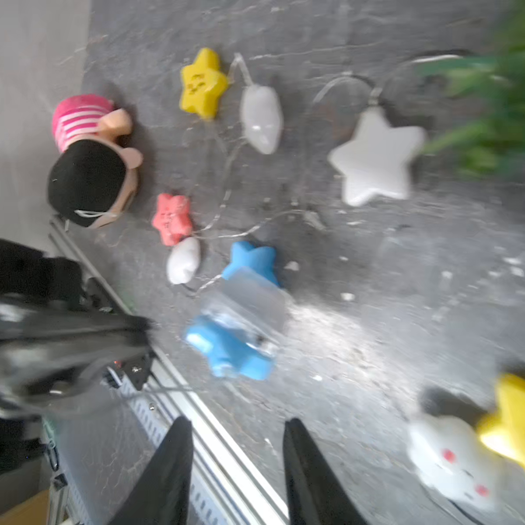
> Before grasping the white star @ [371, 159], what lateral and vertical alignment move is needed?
8.5 cm right, 5.8 cm up
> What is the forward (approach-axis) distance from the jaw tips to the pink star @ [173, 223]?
roughly 25.4 cm
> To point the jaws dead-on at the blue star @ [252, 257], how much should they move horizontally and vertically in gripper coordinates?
0.8 cm right, 2.6 cm down
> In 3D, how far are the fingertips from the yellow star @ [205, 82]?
roughly 28.9 cm
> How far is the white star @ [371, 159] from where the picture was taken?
roughly 19.5 cm
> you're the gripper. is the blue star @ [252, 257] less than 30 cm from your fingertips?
yes
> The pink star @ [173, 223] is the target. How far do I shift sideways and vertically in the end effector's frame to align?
8.0 cm left, 2.4 cm down
